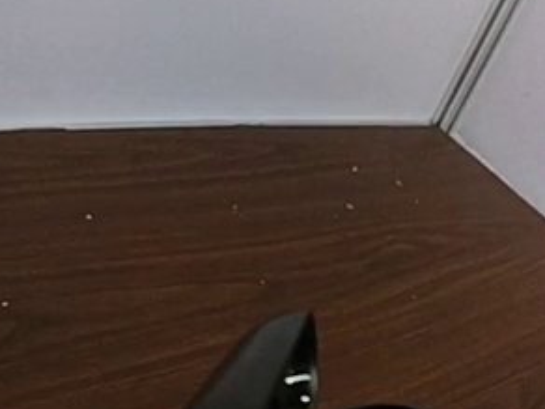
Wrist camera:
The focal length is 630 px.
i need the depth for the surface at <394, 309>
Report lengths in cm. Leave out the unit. 54.3
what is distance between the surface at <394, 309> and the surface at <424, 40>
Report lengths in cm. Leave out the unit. 46.8
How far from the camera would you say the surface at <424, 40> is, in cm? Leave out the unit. 85.8
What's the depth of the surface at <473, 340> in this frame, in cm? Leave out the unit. 54.1
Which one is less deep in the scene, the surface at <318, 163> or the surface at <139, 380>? surface at <139, 380>
